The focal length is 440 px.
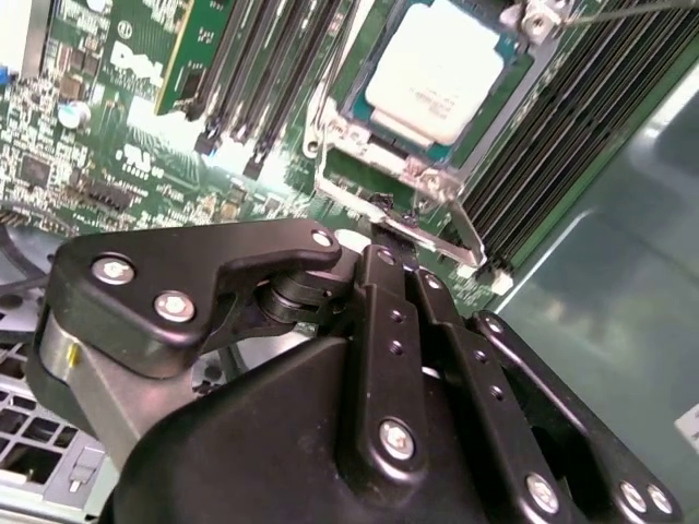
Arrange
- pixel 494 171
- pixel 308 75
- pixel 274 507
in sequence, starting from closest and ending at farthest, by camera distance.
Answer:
1. pixel 274 507
2. pixel 308 75
3. pixel 494 171

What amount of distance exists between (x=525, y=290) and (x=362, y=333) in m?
0.152

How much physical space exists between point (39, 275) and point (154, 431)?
18.6 centimetres

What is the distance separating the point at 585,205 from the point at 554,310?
0.167 ft

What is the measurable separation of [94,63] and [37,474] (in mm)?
169

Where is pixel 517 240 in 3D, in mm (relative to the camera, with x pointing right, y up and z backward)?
(81, 9, -208)

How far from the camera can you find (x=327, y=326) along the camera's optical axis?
4.62 inches

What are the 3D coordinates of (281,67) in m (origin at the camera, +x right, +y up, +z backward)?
(-0.026, 0.074, -0.167)

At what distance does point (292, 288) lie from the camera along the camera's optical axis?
0.112m

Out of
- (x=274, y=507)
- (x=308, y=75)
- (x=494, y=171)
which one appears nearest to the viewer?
(x=274, y=507)

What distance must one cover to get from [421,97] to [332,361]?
4.85 inches

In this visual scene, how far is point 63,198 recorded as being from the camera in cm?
19.3

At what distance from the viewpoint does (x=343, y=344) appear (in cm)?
8.8

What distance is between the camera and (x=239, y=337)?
3.98 inches

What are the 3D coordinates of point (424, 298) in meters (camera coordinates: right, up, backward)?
(0.021, -0.011, -0.119)

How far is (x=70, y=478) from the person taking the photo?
0.601 feet

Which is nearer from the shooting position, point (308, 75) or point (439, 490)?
point (439, 490)

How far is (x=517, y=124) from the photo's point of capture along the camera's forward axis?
182 millimetres

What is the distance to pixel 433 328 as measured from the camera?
4.13 inches

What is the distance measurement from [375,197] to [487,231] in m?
0.069

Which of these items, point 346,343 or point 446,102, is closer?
point 346,343

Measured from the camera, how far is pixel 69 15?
158 millimetres

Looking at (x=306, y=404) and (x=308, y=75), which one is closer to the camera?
(x=306, y=404)
